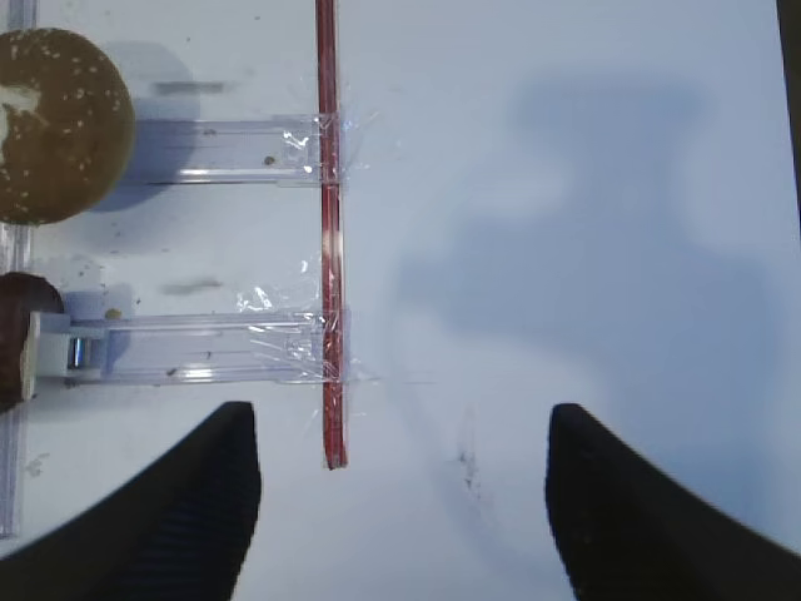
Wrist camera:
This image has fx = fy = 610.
In the plane at right angles to the fingers, the tool must move to align with the red rod by 43 mm to the left and 57 mm up.
The red rod lies at roughly 343 mm from the camera.
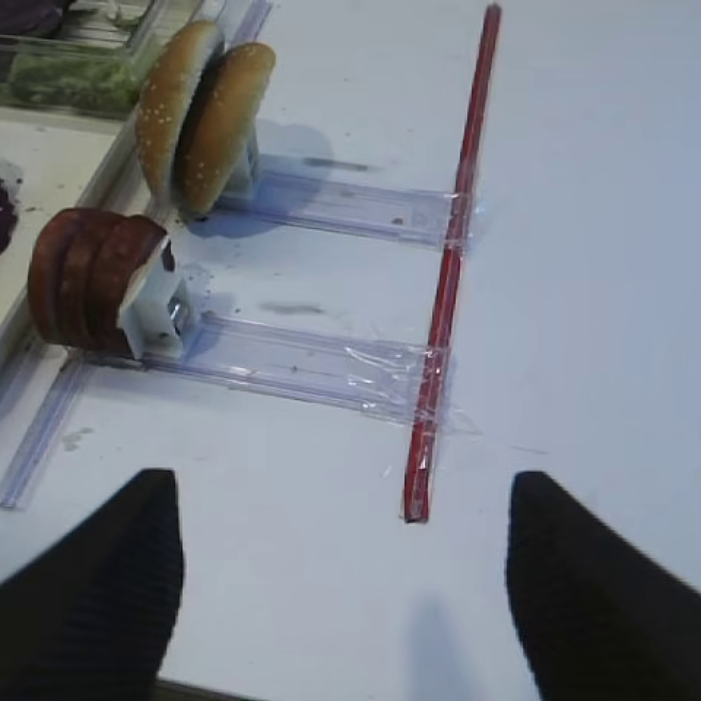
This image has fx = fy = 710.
The red rod lies at roughly 305 mm from the camera.
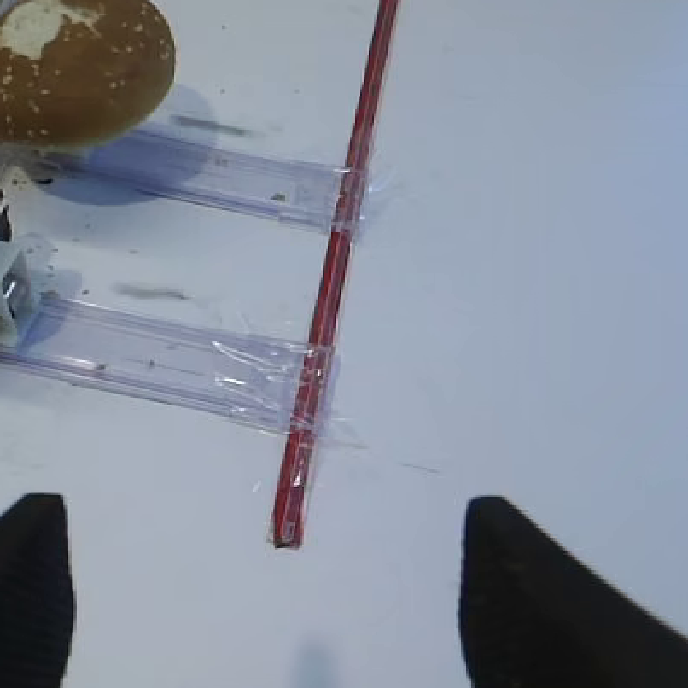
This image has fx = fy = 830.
The red rod lies at roughly 313 mm from the camera.
